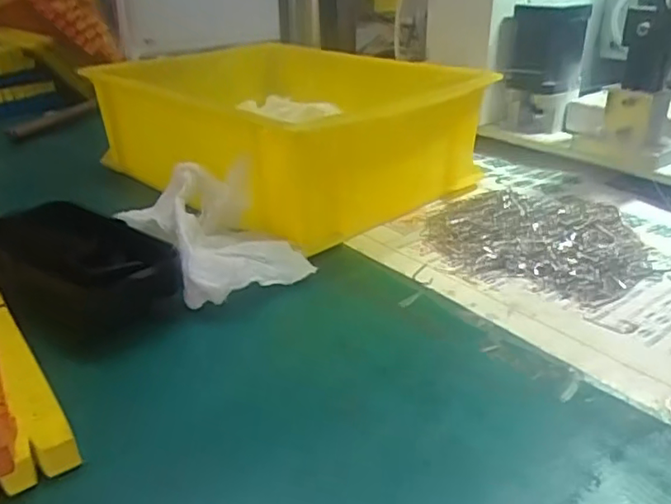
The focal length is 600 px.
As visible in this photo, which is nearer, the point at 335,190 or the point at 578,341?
the point at 578,341

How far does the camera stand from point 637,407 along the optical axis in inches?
8.21

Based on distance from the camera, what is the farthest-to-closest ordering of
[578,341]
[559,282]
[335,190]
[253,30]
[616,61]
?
[253,30]
[616,61]
[335,190]
[559,282]
[578,341]

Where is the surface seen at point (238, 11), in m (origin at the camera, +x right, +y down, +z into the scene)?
(-0.110, -0.271, 0.671)

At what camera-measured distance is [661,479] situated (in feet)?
0.596

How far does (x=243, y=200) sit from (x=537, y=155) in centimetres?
22.5

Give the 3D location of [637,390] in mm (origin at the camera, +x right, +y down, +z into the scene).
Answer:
(110, 50, 218)

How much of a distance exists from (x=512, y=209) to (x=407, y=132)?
75 millimetres

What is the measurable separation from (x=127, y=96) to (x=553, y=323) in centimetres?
28.4

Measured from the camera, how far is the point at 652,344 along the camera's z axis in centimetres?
24.2

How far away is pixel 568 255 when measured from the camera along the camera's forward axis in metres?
0.296

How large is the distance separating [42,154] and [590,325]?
502 millimetres

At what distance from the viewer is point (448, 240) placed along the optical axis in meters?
0.321

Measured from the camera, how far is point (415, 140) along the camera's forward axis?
13.29 inches

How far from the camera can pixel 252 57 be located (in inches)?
19.66

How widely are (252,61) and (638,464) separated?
41.7cm

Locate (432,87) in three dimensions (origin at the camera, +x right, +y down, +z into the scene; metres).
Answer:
(0.068, -0.114, 0.413)

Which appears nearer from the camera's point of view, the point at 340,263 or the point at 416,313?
the point at 416,313

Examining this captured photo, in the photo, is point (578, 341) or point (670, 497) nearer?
point (670, 497)

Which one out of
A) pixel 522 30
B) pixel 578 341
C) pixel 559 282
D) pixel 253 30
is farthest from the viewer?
pixel 253 30

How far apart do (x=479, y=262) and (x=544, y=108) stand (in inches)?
7.70

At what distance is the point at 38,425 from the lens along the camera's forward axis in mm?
189

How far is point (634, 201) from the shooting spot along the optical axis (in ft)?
1.240
